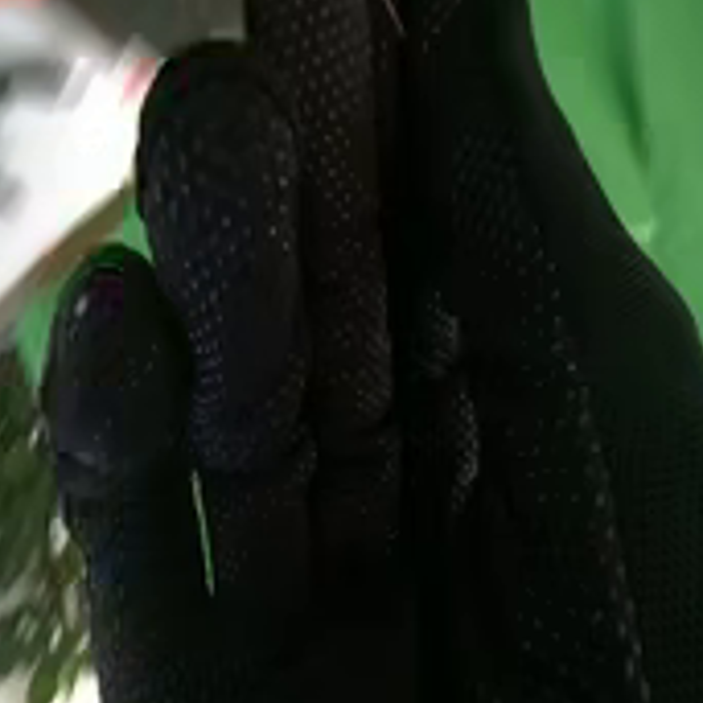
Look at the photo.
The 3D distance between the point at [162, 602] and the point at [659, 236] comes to 1344 mm.
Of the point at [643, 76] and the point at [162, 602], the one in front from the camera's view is the point at [162, 602].
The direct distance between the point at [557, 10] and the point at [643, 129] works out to 262 mm.
